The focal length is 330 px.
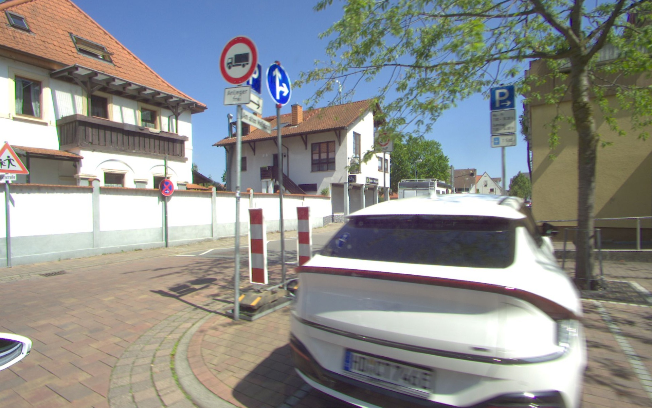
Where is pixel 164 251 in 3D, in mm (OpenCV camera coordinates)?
(-5458, 1350, 11274)

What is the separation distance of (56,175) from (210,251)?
7.19 m

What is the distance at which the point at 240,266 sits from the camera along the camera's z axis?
825 cm

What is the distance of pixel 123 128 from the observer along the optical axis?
43.8 ft

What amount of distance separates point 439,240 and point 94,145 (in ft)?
46.9

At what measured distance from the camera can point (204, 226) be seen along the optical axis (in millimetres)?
13793

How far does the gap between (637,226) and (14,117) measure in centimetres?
2034

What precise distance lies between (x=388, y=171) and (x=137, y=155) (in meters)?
23.7

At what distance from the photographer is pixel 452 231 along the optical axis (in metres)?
2.27

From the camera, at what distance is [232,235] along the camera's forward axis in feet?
49.5

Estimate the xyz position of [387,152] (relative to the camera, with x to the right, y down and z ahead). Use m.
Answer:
(1.73, -1.57, 9.49)

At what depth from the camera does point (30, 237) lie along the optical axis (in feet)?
28.9

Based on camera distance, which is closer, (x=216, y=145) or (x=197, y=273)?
(x=197, y=273)

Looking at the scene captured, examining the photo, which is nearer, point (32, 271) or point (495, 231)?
point (495, 231)

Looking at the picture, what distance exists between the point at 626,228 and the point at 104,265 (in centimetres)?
1483

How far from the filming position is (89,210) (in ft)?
33.1

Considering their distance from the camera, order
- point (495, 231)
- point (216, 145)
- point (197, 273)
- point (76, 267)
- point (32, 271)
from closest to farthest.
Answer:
point (495, 231)
point (197, 273)
point (32, 271)
point (76, 267)
point (216, 145)

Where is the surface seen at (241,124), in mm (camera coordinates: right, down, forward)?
(-1091, -1056, 4286)

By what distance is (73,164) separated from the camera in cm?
1322

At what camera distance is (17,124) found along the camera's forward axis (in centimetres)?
1184

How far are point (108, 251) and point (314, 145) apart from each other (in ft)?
60.2

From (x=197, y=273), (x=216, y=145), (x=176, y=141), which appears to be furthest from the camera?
(x=216, y=145)

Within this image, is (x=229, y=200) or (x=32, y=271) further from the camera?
(x=229, y=200)
